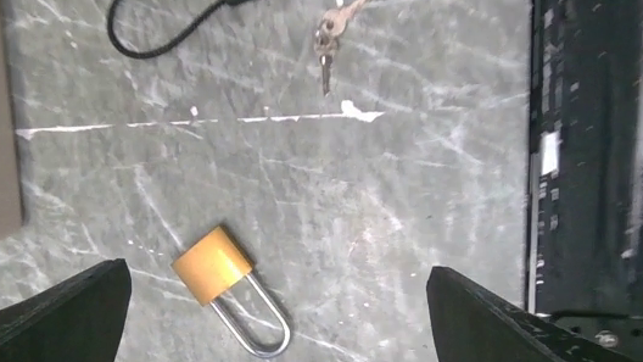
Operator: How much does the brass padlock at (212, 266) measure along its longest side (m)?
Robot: About 0.115 m, I think.
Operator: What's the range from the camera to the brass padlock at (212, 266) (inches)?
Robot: About 16.8 in from the camera.
